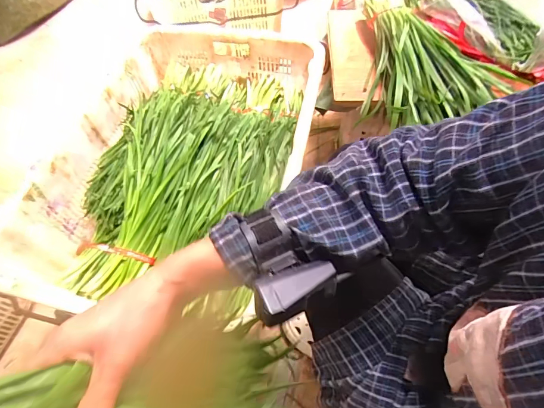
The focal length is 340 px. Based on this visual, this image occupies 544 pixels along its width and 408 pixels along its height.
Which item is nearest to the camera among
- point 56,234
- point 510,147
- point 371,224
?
point 510,147

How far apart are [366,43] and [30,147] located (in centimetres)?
99.4

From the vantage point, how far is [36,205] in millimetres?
616

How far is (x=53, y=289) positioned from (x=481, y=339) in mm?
530

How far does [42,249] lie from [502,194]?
2.332ft

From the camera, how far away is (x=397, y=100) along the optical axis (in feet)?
2.12

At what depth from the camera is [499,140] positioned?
0.777ft

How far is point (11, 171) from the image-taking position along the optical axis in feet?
3.36

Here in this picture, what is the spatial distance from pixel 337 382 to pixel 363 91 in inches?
22.82

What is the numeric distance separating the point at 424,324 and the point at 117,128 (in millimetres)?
744

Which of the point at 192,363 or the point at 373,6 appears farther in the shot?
the point at 373,6

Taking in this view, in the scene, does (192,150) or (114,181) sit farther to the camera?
(114,181)

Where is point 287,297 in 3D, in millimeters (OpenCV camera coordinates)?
(12, 70, 265)

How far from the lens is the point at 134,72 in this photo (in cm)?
82.7

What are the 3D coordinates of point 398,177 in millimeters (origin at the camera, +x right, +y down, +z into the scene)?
(105, -23, 286)

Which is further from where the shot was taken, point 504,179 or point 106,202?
point 106,202

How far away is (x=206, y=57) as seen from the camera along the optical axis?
35.51 inches

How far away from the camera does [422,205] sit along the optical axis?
0.922 feet

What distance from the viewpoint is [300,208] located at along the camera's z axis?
0.30 metres

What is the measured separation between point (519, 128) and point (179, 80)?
85.4cm

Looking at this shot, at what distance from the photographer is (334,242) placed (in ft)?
0.93

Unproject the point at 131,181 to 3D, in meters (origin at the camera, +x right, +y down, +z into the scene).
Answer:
(-0.279, -0.047, 0.680)

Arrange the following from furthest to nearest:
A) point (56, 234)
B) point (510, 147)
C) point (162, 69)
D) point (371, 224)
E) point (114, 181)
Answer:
1. point (162, 69)
2. point (114, 181)
3. point (56, 234)
4. point (371, 224)
5. point (510, 147)
